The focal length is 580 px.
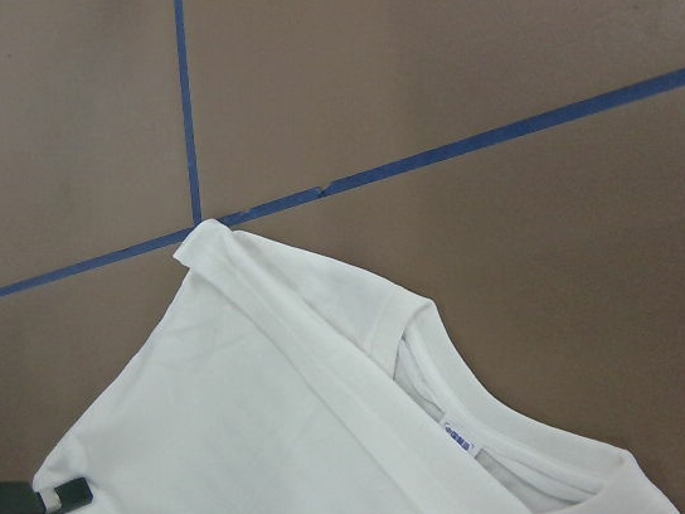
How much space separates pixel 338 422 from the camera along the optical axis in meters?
0.404

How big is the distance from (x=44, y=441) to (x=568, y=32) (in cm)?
57.2

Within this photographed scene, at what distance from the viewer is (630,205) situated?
0.335 m

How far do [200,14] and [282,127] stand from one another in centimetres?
15.8

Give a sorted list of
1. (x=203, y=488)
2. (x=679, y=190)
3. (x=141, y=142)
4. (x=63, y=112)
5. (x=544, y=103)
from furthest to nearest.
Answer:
1. (x=63, y=112)
2. (x=141, y=142)
3. (x=203, y=488)
4. (x=544, y=103)
5. (x=679, y=190)

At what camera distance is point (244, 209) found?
474mm

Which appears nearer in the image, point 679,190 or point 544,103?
point 679,190

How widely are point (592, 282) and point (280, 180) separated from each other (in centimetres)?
24.1

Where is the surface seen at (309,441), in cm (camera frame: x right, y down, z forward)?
(-2.4, 13.2, 41.4)

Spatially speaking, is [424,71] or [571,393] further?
[424,71]

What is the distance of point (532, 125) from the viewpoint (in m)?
0.370

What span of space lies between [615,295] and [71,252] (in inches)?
19.43

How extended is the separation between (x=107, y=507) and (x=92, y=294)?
0.191 meters

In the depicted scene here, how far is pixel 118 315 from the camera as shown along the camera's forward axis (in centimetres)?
53.0

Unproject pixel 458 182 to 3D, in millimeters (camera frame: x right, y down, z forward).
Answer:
(78, -50, 389)

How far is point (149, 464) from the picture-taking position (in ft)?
1.593

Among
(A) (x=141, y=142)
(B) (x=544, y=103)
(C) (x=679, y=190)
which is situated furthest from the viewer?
(A) (x=141, y=142)

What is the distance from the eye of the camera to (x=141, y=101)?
558mm

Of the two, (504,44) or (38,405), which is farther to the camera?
(38,405)

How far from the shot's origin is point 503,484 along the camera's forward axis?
0.349 meters

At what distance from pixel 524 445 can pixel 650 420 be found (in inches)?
2.78

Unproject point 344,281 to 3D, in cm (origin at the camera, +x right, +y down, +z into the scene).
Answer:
(0.1, 1.8, 41.7)

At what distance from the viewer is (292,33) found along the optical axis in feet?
1.563
